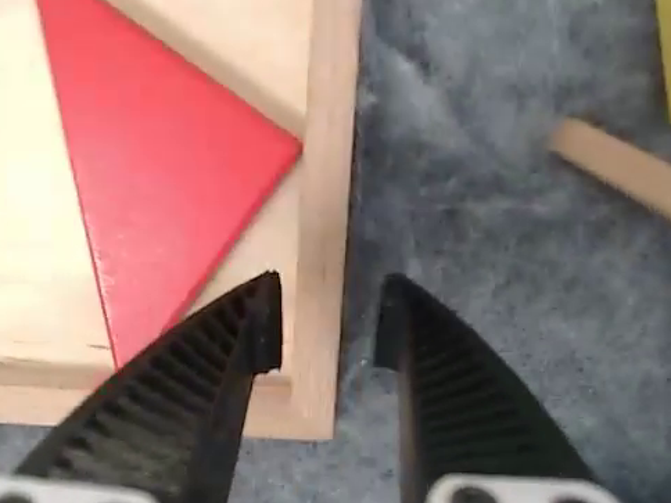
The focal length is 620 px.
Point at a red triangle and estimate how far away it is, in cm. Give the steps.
Position in the image: (176, 161)
Edge pixels: (71, 160), (264, 117)
Apparent size = sqrt((264 - 71)**2 + (160 - 117)**2) = 198 px
True size ~ 4.4 cm
Depth = focal length * true size / apparent size = 620 * 4.4 / 198 = 13.8 cm
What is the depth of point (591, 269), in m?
0.149
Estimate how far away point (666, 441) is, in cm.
15.5
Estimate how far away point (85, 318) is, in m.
0.151
